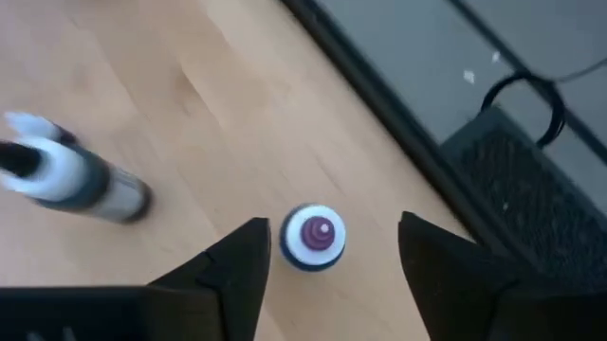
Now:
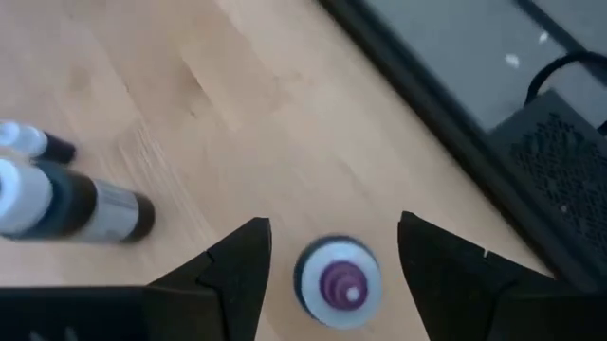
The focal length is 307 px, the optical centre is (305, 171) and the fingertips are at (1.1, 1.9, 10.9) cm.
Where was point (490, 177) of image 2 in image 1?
[441, 176]
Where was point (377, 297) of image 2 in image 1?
[343, 235]
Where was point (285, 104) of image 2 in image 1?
[269, 108]
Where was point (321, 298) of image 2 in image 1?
[303, 242]
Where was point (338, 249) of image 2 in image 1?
[312, 210]
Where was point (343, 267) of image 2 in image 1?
[317, 220]
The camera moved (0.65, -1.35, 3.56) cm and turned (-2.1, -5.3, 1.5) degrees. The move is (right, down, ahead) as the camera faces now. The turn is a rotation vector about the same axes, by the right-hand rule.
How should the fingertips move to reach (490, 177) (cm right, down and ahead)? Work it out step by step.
Same point in image 1: (441, 176)
Lens distortion: small, but there's too little parallax to triangulate reliably
Estimated depth ≈ 18.9 cm
Right of the camera = (x - centre x) * depth / focal length = (490 - 305) * 18.9 / 307 = 11.4 cm
Down from the camera = (y - centre y) * depth / focal length = (177 - 171) * 18.9 / 307 = 0.4 cm
From the fingertips = (right, down, depth) - fingertips = (11.4, 0.4, 18.9) - (1.1, 1.9, 10.9) = (10.3, -1.5, 8.0) cm
If I closed now, would that point be between the fingertips? no
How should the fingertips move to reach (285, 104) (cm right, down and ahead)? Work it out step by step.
Same point in image 1: (269, 108)
Lens distortion: small
Corrected for the turn = (269, 108) rotated by (2.1, 5.3, -1.5) degrees = (296, 97)
Parallax in x = 296 - 285 = 11 px
Pixels from centre = 296 - 305 = -9 px
Depth = (focal length * move right - pixels from centre * move ahead) / parallax = (307 * 0.65 - (-9) * 3.56) / 11 = (199.55 - (-32.04)) / 11 = 231.59 / 11 = 21.1 cm
Right of the camera = (x - centre x) * depth / focal length = (285 - 305) * 21.1 / 307 = -1.4 cm
Down from the camera = (y - centre y) * depth / focal length = (104 - 171) * 21.1 / 307 = -4.6 cm
From the fingertips = (right, down, depth) - fingertips = (-1.4, -4.6, 21.1) - (1.1, 1.9, 10.9) = (-2.5, -6.5, 10.2) cm
If I closed now, would that point be between the fingertips? no
